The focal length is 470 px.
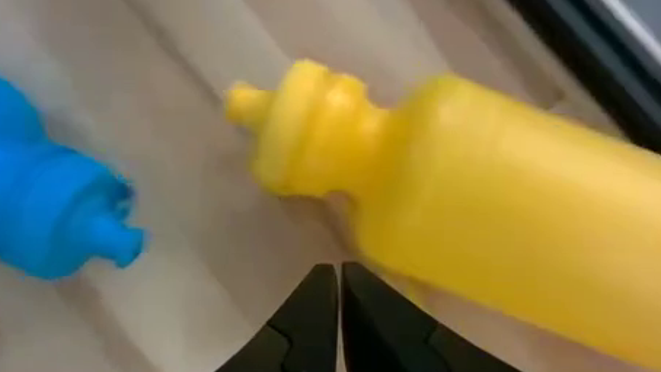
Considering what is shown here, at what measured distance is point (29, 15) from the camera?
0.221 metres

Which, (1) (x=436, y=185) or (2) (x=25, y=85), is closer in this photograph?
(1) (x=436, y=185)

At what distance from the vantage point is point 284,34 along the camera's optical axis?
0.225 meters

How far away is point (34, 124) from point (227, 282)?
10.2 cm

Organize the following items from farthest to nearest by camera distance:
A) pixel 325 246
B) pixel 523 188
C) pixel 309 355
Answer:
pixel 325 246 > pixel 523 188 > pixel 309 355

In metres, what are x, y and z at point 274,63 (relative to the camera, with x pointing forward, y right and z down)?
(0.223, -0.026, -0.057)

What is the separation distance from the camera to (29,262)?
15.2 cm

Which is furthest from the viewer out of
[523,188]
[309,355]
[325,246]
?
[325,246]

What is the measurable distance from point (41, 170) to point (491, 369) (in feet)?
0.503

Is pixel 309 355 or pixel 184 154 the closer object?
pixel 309 355

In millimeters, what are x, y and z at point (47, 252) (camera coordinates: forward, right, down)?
(153, -95, 22)

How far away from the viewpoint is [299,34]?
0.739 feet

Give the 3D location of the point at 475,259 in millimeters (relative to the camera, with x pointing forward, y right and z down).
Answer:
(158, 47, 24)

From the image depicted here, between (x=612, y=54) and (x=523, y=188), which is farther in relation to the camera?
(x=612, y=54)

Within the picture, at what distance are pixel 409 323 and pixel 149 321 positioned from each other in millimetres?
162

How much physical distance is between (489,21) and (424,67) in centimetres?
3.8

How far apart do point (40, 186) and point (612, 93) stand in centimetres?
23.4

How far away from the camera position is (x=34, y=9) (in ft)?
0.726

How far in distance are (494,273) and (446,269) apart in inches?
0.60

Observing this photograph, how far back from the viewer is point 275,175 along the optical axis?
6.57 inches

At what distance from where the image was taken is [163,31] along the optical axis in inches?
8.77

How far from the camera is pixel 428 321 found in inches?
3.00

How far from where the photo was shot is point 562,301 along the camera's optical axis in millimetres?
156
